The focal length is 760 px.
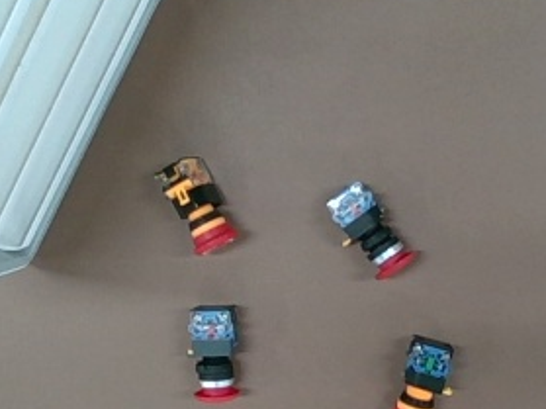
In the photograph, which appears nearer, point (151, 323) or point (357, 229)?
point (357, 229)

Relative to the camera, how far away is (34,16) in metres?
0.475

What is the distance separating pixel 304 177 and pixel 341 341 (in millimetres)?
142

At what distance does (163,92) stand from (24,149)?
132 mm

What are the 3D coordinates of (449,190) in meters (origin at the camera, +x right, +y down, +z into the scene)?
(0.145, -0.011, 0.616)

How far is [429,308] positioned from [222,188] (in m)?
0.200

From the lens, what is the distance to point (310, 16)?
0.622 metres

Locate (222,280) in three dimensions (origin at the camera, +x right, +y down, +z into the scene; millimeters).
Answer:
(-42, 65, 645)

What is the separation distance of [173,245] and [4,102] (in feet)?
0.665

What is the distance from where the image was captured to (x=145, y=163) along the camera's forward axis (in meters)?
0.647

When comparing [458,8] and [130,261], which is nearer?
[458,8]

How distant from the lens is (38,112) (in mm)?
549

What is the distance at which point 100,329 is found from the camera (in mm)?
661

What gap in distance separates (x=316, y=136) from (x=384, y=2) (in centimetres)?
11.9

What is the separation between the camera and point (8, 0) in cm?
43.0

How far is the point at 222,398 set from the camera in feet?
2.074

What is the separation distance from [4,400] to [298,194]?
0.315m

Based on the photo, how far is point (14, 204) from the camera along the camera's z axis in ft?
1.936

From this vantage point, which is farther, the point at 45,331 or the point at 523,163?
the point at 45,331

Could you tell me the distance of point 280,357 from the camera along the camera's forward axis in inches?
25.29

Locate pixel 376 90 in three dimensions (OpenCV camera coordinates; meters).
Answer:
(0.085, -0.091, 0.619)
